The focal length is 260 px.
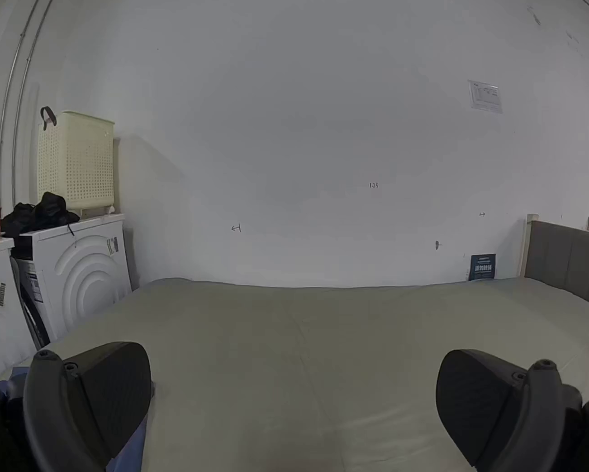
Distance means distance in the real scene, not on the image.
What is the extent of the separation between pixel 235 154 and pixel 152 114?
53.7cm

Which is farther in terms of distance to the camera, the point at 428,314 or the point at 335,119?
the point at 335,119

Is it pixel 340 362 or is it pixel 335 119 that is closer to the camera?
pixel 340 362

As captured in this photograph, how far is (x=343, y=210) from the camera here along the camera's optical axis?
1142 mm

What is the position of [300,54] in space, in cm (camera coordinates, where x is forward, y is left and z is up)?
(101.9, -2.8, 86.2)

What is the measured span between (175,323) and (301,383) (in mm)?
484

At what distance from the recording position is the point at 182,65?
41.59 inches

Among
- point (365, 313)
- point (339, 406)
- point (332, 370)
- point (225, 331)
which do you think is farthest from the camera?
point (365, 313)

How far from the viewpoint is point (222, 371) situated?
0.56 metres

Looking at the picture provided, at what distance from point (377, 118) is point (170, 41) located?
1.18 m

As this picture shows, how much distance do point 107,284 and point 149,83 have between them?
1056 millimetres

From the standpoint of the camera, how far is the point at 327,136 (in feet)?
3.57

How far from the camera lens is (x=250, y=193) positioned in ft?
3.80

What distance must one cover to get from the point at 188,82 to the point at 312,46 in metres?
0.64

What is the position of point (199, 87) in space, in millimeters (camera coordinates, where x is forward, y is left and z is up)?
(1077, 474, 731)

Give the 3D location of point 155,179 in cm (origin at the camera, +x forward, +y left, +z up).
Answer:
(117.9, 71.8, 28.9)

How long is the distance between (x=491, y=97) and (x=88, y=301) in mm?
2195

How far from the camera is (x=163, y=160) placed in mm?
1159

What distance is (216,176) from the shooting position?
3.790 ft

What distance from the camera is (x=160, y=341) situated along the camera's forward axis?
65.9 centimetres

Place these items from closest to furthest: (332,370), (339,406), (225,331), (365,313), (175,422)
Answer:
(175,422) < (339,406) < (332,370) < (225,331) < (365,313)

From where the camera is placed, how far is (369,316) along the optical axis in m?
0.84

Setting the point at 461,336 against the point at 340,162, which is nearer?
the point at 461,336
